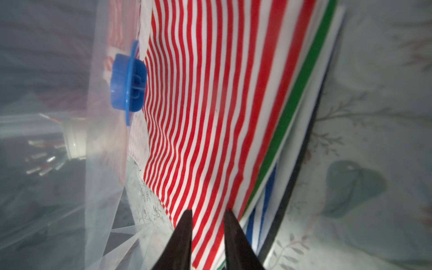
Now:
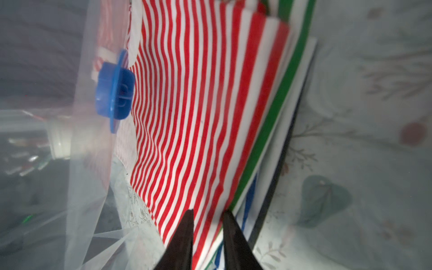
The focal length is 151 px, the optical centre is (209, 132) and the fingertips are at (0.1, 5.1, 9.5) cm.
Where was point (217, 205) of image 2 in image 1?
[237, 195]
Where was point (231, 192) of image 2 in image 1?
[252, 181]
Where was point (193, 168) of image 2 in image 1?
[208, 159]
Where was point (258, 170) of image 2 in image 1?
[278, 157]
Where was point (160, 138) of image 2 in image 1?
[173, 132]
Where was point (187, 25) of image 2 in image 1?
[199, 10]
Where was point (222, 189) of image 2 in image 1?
[241, 178]
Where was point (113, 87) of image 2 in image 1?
[127, 78]
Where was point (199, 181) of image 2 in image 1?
[215, 172]
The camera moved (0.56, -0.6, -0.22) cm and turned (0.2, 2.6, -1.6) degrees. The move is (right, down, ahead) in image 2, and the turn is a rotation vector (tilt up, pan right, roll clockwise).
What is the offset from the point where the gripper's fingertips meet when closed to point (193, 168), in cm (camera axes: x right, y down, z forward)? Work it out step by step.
In image 1: (208, 159)
Lens distortion: small
With the camera's turn undone = (208, 159) rotated by (-0.2, -2.6, 1.6) degrees = (200, 159)
Disparity in y = 159 − 168 = -9 px, too small to triangulate
Estimated depth ≈ 11.7 cm
Right of the camera ≈ -1.2 cm
Down from the camera ≈ 2.6 cm
From the fingertips = (right, down, depth) − fingertips = (-1.2, 2.6, 11.7) − (0.1, 5.1, 9.5) = (-1.3, -2.5, 2.2) cm
Between the fingers? no
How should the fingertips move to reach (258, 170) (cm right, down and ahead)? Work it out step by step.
In image 1: (278, 157)
Lens distortion: small
With the camera's turn undone = (278, 157) rotated by (-0.2, -2.6, 1.6) degrees = (269, 159)
Disparity in x = 269 − 258 = 11 px
Pixels from centre = 269 − 209 = 60 px
Depth = (focal length × move right − pixels from centre × move ahead) ÷ disparity = (151 × 0.56 − 60 × (-0.22)) ÷ 11 = (84.56 − (-13.2)) ÷ 11 = 97.76 ÷ 11 = 8.9 cm
Right of the camera = (x − centre x) × depth ÷ focal length = (258 − 209) × 8.9 ÷ 151 = 2.9 cm
Down from the camera = (y − centre y) × depth ÷ focal length = (170 − 132) × 8.9 ÷ 151 = 2.2 cm
From the fingertips = (right, down, depth) − fingertips = (2.9, 2.2, 8.9) − (0.1, 5.1, 9.5) = (2.8, -2.9, -0.6) cm
Between the fingers? no
